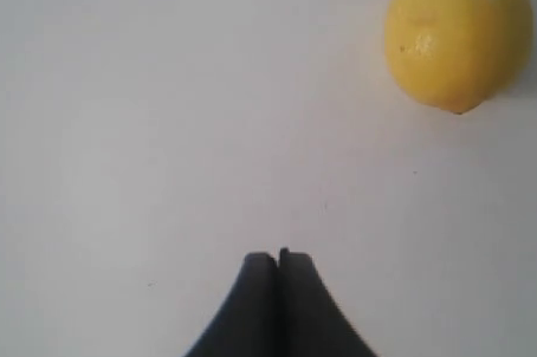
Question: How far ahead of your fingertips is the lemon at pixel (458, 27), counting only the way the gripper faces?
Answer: 4.5 in

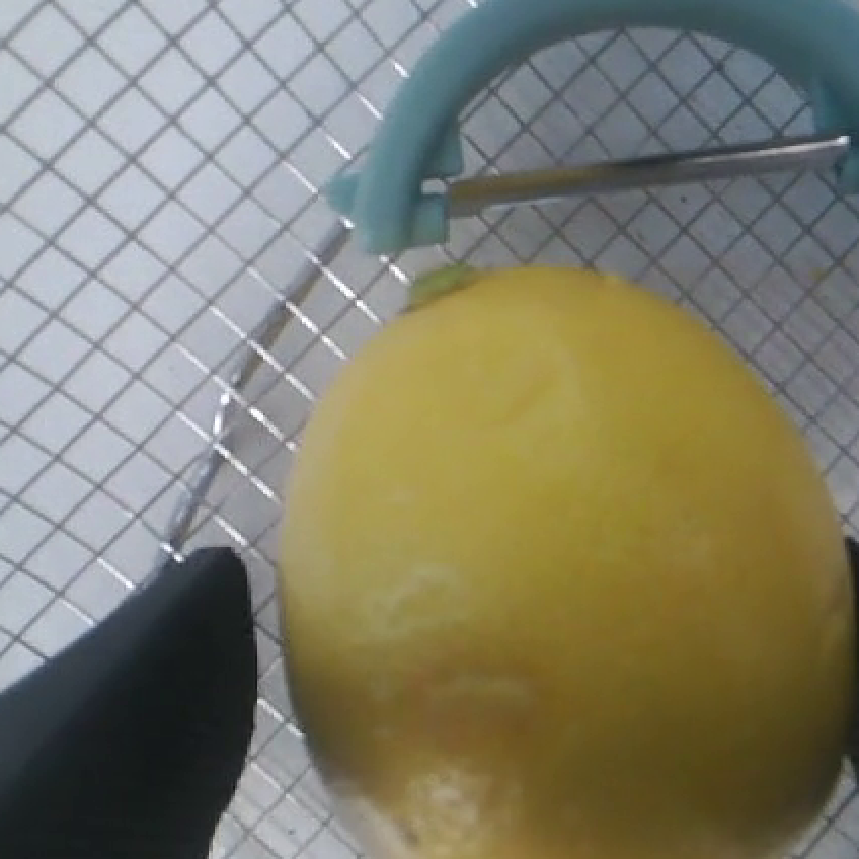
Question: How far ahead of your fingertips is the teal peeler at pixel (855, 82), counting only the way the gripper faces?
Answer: 0.9 in

